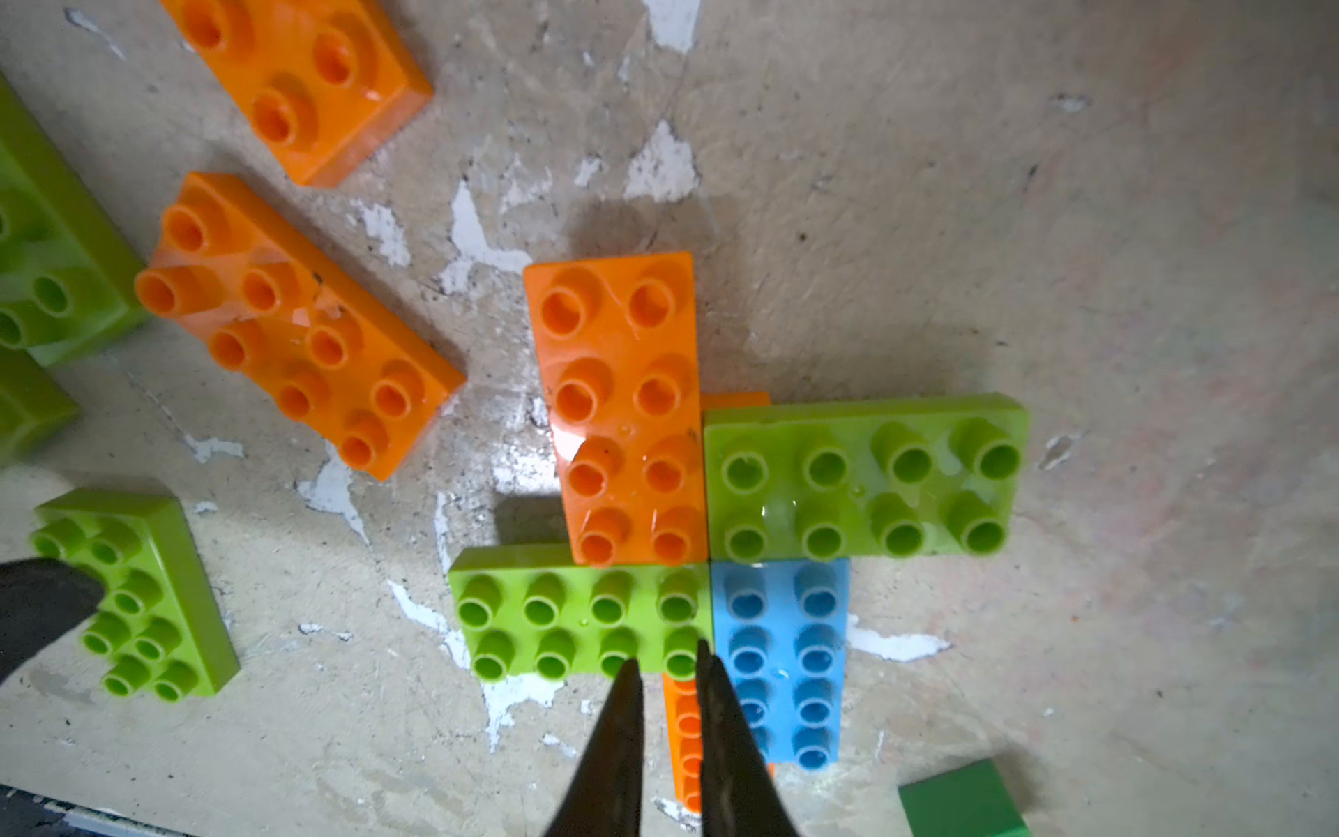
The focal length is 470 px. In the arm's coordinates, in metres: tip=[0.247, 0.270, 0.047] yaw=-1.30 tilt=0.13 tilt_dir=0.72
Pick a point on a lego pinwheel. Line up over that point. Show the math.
Lego pinwheel: pixel (782, 653)
Where the gripper would land: (673, 623)
Error right in the image ≈ 0.027 m
Error up in the image ≈ -0.011 m
Image right, in the arm's axes = (cos(yaw), sin(yaw)) = (cos(-1.30), sin(-1.30)) = (0.267, -0.964)
Image up, in the arm's axes = (-sin(yaw), cos(yaw)) = (0.964, 0.267)
Move = error right × image right + error up × image up = 0.027 × (0.267, -0.964) + (-0.011) × (0.964, 0.267) = (-0.003, -0.029) m
New position = tip + move = (0.247, 0.270) + (-0.003, -0.029) = (0.244, 0.241) m
Distance to move = √((-0.003)² + (-0.029)²) = 0.029 m
Lined up to begin with (within 0.02 m)? 0.029 ≥ 0.02, so no
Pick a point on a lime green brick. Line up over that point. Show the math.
Lime green brick: pixel (579, 616)
Where the gripper would land: (673, 623)
Error right in the image ≈ -0.023 m
Error up in the image ≈ -0.003 m
Image right, in the arm's axes = (cos(yaw), sin(yaw)) = (cos(-1.30), sin(-1.30)) = (0.267, -0.964)
Image up, in the arm's axes = (-sin(yaw), cos(yaw)) = (0.964, 0.267)
Move = error right × image right + error up × image up = -0.023 × (0.267, -0.964) + (-0.003) × (0.964, 0.267) = (-0.009, 0.021) m
New position = tip + move = (0.247, 0.270) + (-0.009, 0.021) = (0.238, 0.291) m
Distance to move = √((-0.009)² + 0.021²) = 0.023 m
Lined up to begin with (within 0.02 m)? 0.023 ≥ 0.02, so no
